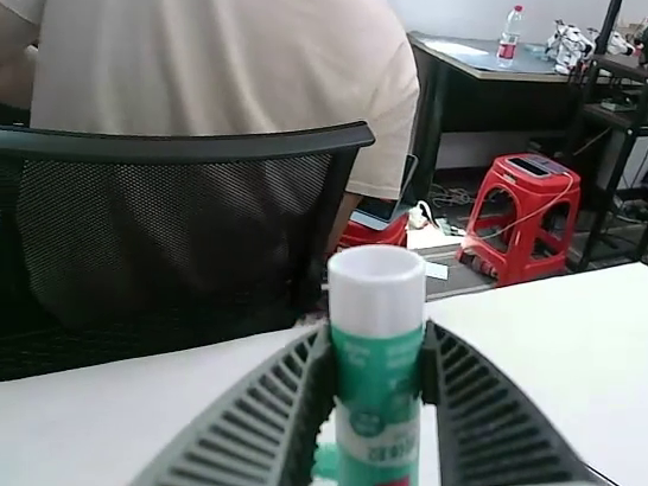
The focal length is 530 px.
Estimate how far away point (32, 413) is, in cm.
43.4
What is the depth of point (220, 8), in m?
0.52
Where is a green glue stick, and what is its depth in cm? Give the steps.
Position in the image: (375, 280)
Opposite edges: (338, 381), (418, 381)
Size in pixels = 418 − 338 = 80 px
Physical size ≈ 1.8 cm
Distance = focal length × physical size ÷ size in pixels = 530 × 1.8 ÷ 80 = 11.9 cm
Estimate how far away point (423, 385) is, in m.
0.12
